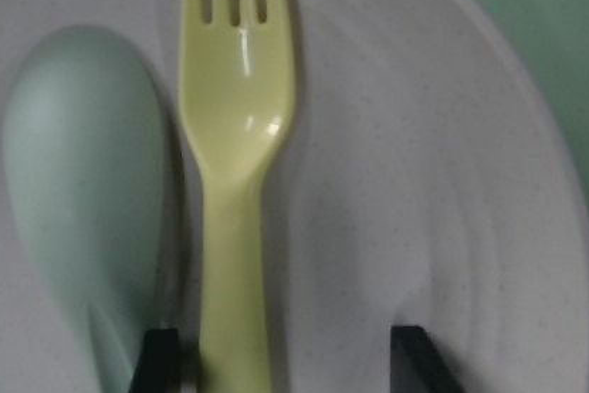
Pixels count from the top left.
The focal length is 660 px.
<question>Which side of the fingers is the fork at [237, 98] on, and how far over? I need it in centimetres. Use signs: + is left.</question>
<answer>1.1</answer>
<question>Measure how far the spoon at [85, 170] is from the gripper's fingertips. I need it in centimetres.</question>
<answer>6.9</answer>
